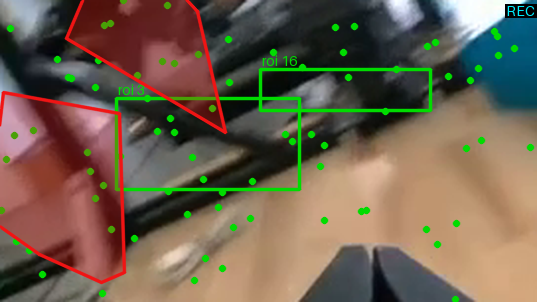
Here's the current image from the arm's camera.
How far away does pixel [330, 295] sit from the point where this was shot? 8.3 cm
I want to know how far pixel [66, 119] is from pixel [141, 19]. 40.8 cm
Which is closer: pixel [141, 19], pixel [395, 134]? pixel [141, 19]
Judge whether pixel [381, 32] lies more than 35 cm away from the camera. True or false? true
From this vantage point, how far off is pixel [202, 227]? 72.6 cm
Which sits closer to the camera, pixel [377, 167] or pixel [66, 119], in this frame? pixel [377, 167]
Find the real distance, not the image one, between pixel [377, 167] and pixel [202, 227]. 21.6 cm
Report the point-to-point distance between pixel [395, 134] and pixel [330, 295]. 61.9 cm
